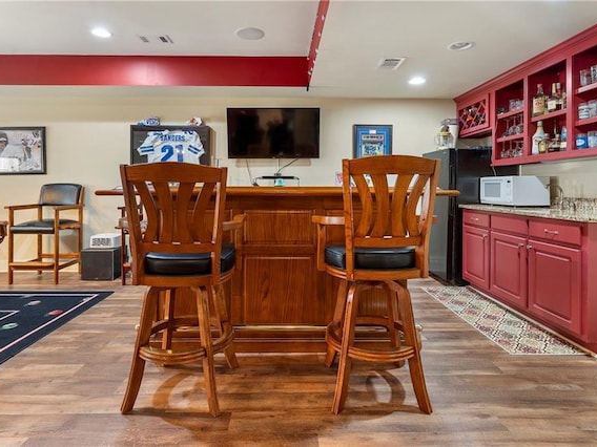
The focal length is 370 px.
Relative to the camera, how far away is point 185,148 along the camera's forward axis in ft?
14.9

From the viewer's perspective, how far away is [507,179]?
11.0ft

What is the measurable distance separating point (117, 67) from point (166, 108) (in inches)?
30.2

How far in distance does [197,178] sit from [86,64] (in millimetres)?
3451

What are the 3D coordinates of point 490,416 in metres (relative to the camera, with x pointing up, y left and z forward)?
(-0.84, -0.84, 1.63)

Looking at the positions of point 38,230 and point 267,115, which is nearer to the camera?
point 38,230

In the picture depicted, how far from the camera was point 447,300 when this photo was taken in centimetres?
344

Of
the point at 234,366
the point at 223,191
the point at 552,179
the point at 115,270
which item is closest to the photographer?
the point at 223,191

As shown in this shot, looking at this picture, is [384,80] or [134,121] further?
[134,121]

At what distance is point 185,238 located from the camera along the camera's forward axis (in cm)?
152

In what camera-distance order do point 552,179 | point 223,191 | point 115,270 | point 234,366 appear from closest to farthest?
point 223,191 < point 234,366 < point 552,179 < point 115,270

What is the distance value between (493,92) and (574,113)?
3.84 ft

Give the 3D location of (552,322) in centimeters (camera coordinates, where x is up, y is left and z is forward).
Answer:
(-69, -176, 259)

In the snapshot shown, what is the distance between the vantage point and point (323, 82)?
3.97 m

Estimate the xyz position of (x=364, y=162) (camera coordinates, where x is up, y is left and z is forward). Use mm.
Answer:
(247, -263, 1489)

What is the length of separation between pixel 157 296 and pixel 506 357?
2022 millimetres

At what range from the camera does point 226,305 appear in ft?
7.01

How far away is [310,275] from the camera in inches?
85.3

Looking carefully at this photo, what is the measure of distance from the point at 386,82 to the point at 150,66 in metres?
2.53

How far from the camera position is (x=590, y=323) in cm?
227

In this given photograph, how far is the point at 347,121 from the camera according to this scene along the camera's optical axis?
15.5 ft

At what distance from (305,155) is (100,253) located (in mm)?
2648

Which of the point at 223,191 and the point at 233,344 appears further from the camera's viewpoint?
the point at 233,344
